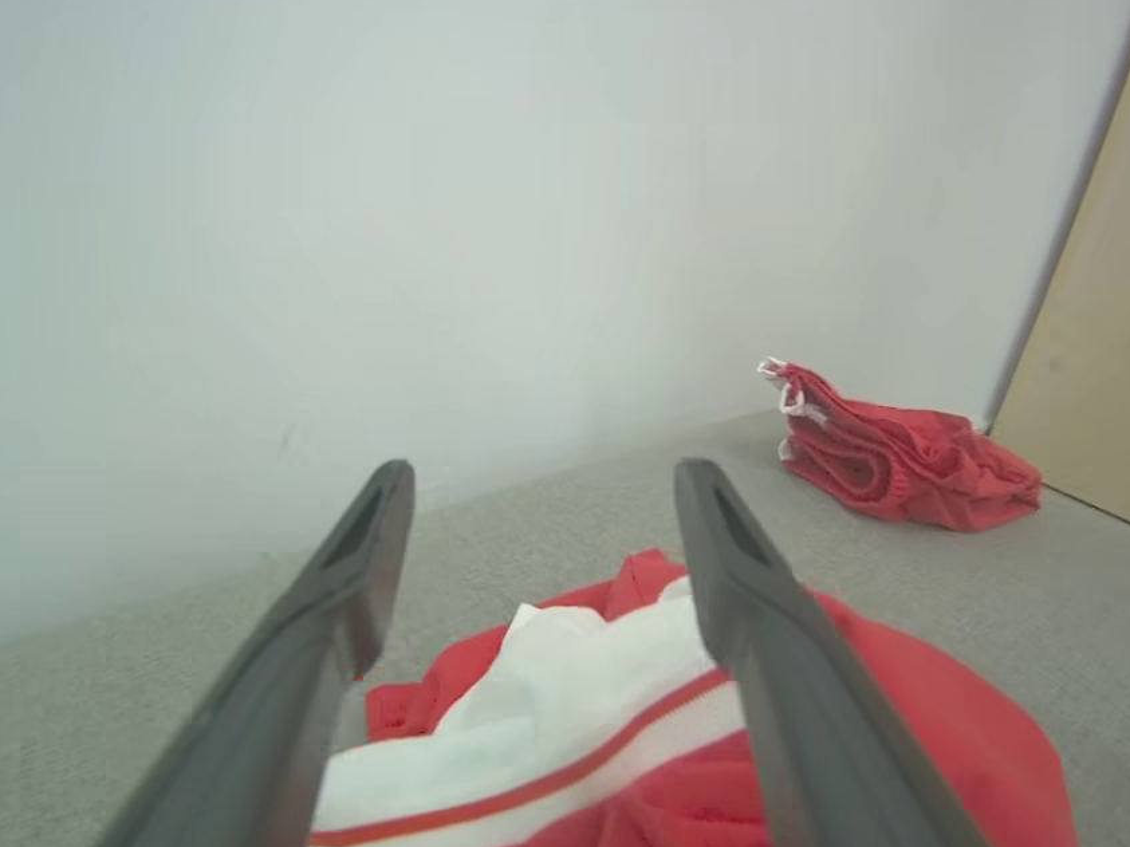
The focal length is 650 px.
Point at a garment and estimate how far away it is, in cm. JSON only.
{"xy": [906, 465], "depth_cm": 38.4}
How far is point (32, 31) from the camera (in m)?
0.314
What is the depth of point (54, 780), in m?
0.212
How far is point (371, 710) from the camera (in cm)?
25.0
